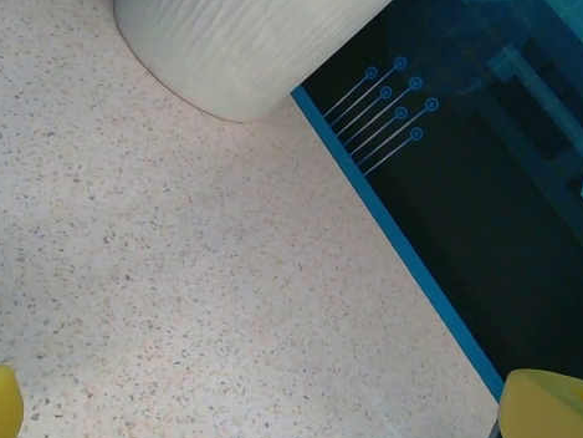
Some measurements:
Estimate how far the bin near 240,5 lies from the spot at 516,365 in the physical scene. [cm]
Answer: 54.7
Please tell me whether the spot at 3,90 or the spot at 333,387 is farther from the camera.
Answer: spot at 333,387
Which object, the bin near 240,5 or the spot at 480,36, has more distance to the camera?
Answer: spot at 480,36
Give me the direct distance from the spot at 333,387 to the spot at 144,202. [cm]
Answer: 22.0
